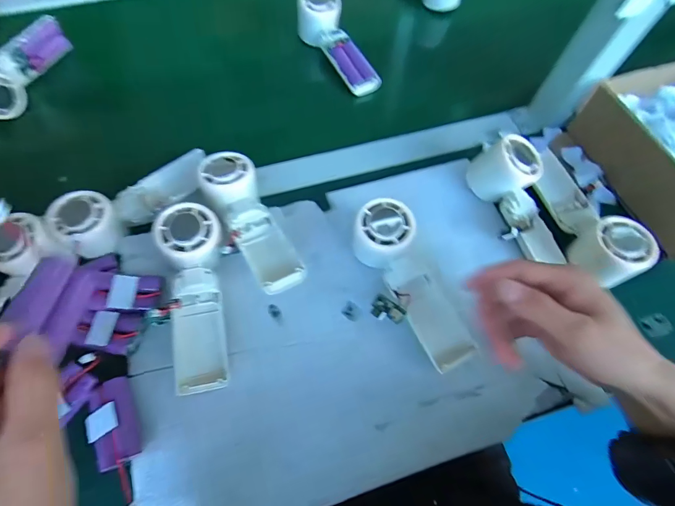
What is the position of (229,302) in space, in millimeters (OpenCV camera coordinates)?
(-104, 47, 342)

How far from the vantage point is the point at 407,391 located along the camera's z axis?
33.2cm

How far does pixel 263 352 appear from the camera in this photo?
0.34 metres

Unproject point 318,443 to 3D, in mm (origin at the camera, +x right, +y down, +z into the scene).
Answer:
(-18, 167, 316)

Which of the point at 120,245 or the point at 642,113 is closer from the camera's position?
the point at 120,245

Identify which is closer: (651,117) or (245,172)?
(245,172)

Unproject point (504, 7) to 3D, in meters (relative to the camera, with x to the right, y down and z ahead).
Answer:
(0.268, -0.397, 0.596)

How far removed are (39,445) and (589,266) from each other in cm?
44.2

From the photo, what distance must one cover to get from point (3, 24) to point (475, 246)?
0.73 meters

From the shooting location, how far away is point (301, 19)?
19.98 inches

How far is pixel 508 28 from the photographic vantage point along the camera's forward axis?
1.967ft

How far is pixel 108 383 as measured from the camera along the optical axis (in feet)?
1.01

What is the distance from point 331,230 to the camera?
0.39 metres

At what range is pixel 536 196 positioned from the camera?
40.8 cm

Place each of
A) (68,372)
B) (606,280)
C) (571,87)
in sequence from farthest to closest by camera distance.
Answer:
1. (571,87)
2. (606,280)
3. (68,372)

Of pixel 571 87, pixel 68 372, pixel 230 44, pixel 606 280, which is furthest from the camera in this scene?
pixel 230 44

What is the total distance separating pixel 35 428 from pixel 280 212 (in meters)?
0.28

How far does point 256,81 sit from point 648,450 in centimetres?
97.7

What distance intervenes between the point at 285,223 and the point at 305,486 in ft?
0.81

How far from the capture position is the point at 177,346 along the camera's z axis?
0.31 meters

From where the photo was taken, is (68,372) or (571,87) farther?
(571,87)

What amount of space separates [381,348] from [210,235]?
19.2 centimetres

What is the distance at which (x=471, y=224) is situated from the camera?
40.2 centimetres
